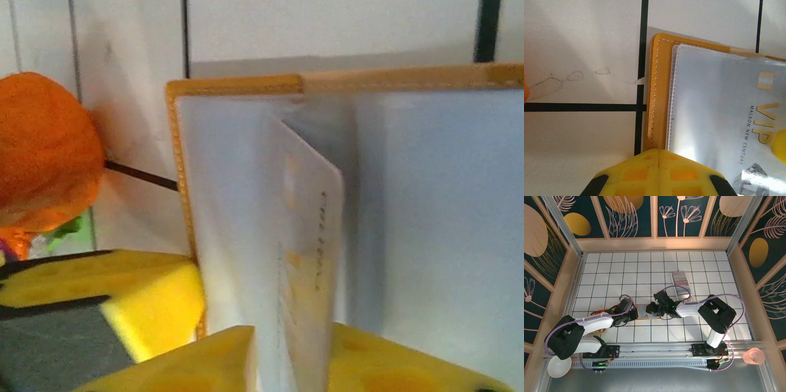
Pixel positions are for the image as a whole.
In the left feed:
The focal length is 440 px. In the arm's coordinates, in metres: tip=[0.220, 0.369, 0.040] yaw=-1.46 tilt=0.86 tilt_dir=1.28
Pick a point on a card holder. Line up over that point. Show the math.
Card holder: at (474, 248)
Going straight down, the gripper lands at: (285, 347)
Offset right in the image ≈ 0.031 m
Offset up in the image ≈ 0.024 m
Image right, in the arm's axes = (cos(yaw), sin(yaw)) = (cos(-1.46), sin(-1.46)) = (0.111, -0.994)
Image up, in the arm's axes = (-sin(yaw), cos(yaw)) = (0.994, 0.111)
Move = offset right * image right + offset up * image up = 0.031 * (0.111, -0.994) + 0.024 * (0.994, 0.111) = (0.027, -0.028) m
New position = tip + move = (0.220, 0.369) + (0.027, -0.028) = (0.247, 0.341) m
Length of the move = sqrt(0.027^2 + (-0.028)^2) = 0.039 m
Lined up to begin with (within 0.02 m)? 0.039 >= 0.02, so no
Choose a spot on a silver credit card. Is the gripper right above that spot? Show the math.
Silver credit card: at (309, 236)
Going straight down, the gripper lands at: (285, 347)
Offset right in the image ≈ 0.007 m
Offset up in the image ≈ 0.025 m
Image right, in the arm's axes = (cos(yaw), sin(yaw)) = (cos(-1.46), sin(-1.46)) = (0.111, -0.994)
Image up, in the arm's axes = (-sin(yaw), cos(yaw)) = (0.994, 0.111)
Move = offset right * image right + offset up * image up = 0.007 * (0.111, -0.994) + 0.025 * (0.994, 0.111) = (0.026, -0.004) m
New position = tip + move = (0.220, 0.369) + (0.026, -0.004) = (0.246, 0.365) m
Length of the move = sqrt(0.026^2 + (-0.004)^2) = 0.026 m
Lined up (within 0.02 m)? 0.026 >= 0.02, so no
